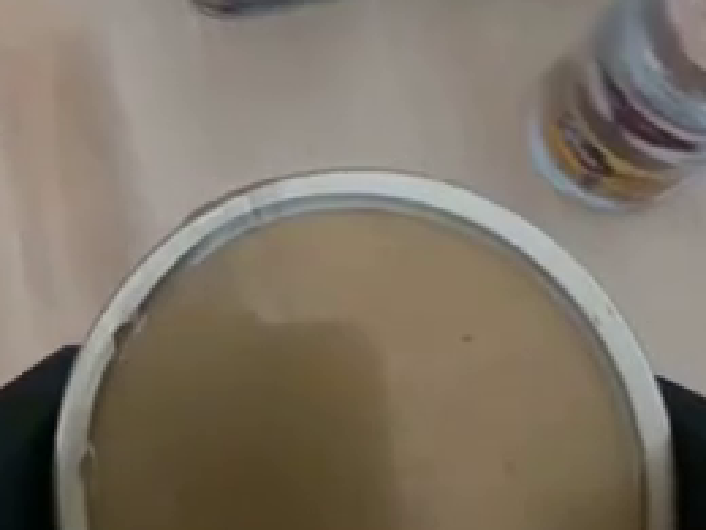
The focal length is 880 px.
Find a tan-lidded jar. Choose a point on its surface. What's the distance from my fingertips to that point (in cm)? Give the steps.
Where the fingertips would meet: at (350, 391), depth ~ 10.9 cm
Tan-lidded jar: at (362, 444), depth ~ 8.3 cm
Forward = object depth - fingertip depth = 8.3 - 10.9 = -2.6 cm
Right of the fingertips ~ -0.1 cm
Down from the fingertips ~ 0.0 cm
Distance = sqrt(forward**2 + right**2 + down**2) = sqrt((-2.6)**2 + (-0.1)**2 + 0.0**2) = 2.6 cm
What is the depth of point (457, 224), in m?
0.087
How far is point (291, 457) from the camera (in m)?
0.082
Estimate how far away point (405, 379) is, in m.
0.084
